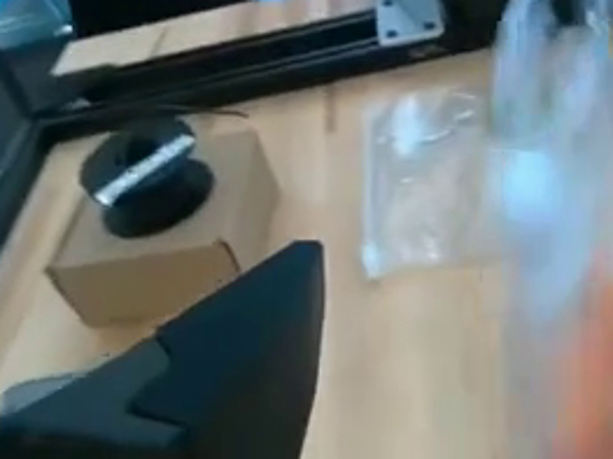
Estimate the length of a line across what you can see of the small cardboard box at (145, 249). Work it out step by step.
Real size ≈ 13.8 cm
Edges: (62, 295), (273, 181)
Size in pixels = √((273 − 62)² + (295 − 181)²) = 240 px
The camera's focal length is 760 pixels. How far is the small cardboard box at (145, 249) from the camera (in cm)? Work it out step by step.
Distance from the camera = focal length × real size / size in pixels = 760 × 13.8 / 240 = 43.7 cm
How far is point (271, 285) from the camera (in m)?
0.09
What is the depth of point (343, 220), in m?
0.47
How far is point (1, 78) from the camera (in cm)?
117.3
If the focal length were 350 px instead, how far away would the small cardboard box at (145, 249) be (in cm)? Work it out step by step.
Distance from the camera = focal length × real size / size in pixels = 350 × 13.8 / 240 = 20.1 cm
